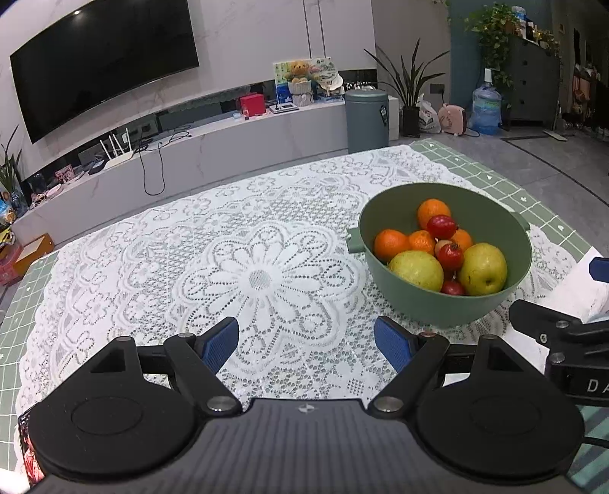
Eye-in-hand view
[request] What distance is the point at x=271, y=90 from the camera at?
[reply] roughly 1.63 m
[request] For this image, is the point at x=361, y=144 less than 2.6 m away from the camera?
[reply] yes
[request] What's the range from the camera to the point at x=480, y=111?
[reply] roughly 1.81 m
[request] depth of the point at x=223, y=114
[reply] roughly 1.62 m
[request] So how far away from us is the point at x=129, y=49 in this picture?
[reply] roughly 1.04 m
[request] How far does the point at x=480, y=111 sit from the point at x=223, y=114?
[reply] roughly 2.01 m
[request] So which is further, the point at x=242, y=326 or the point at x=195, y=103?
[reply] the point at x=195, y=103
